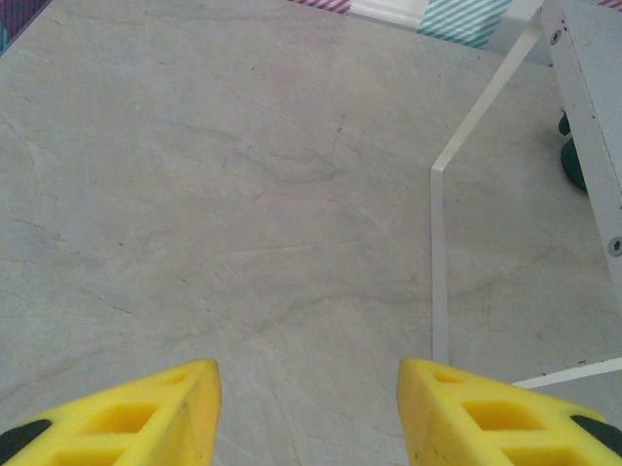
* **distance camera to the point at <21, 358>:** 8.9 in.
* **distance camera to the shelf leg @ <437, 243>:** 12.5 in.
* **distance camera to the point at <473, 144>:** 15.1 in.
